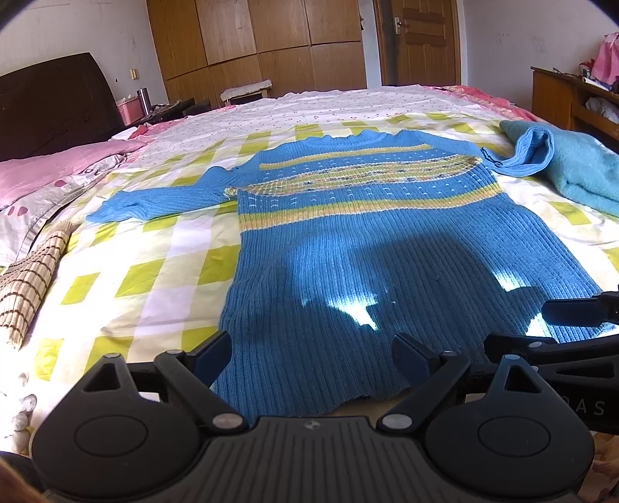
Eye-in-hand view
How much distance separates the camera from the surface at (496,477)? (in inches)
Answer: It's about 1.4in away.
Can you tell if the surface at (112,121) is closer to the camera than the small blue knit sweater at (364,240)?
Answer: no
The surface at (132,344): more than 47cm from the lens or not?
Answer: no
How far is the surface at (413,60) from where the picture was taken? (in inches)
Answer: About 84.5in from the camera.
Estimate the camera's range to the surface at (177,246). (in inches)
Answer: Looks like 12.7in.
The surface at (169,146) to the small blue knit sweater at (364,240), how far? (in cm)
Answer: Roughly 83.8cm.
